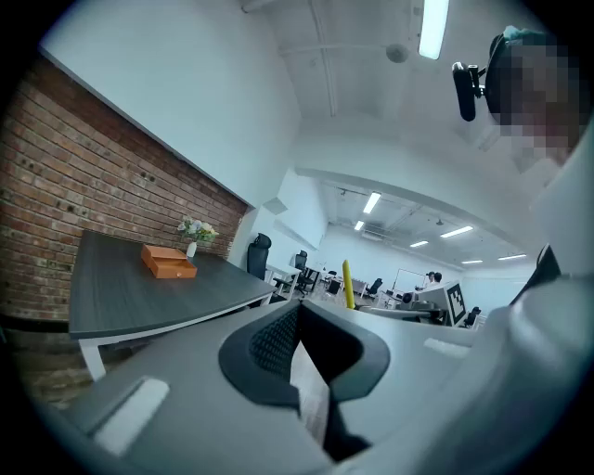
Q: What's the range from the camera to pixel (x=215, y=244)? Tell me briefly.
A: The range from the camera to pixel (x=215, y=244) is 137.1 centimetres.
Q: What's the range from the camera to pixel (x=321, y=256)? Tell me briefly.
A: The range from the camera to pixel (x=321, y=256) is 572.8 centimetres.
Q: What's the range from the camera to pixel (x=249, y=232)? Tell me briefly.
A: The range from the camera to pixel (x=249, y=232) is 158.3 centimetres.
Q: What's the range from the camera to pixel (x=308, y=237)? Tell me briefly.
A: The range from the camera to pixel (x=308, y=237) is 408.8 centimetres.
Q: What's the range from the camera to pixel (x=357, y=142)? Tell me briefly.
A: The range from the camera to pixel (x=357, y=142) is 152.3 centimetres.
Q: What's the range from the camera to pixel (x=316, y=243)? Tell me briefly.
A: The range from the camera to pixel (x=316, y=243) is 522.6 centimetres.
